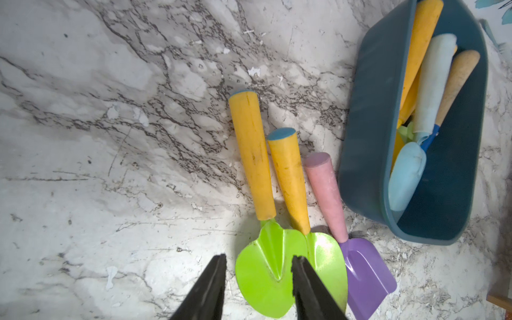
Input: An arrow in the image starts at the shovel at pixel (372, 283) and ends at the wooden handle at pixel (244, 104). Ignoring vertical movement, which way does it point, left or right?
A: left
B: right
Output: A
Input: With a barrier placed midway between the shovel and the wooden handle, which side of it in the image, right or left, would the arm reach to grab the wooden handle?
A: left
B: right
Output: A
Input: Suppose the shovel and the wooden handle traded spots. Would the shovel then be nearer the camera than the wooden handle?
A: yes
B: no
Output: A
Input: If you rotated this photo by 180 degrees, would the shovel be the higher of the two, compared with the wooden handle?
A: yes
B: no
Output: A
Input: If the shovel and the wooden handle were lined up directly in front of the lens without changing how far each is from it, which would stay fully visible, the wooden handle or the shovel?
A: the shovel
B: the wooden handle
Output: B
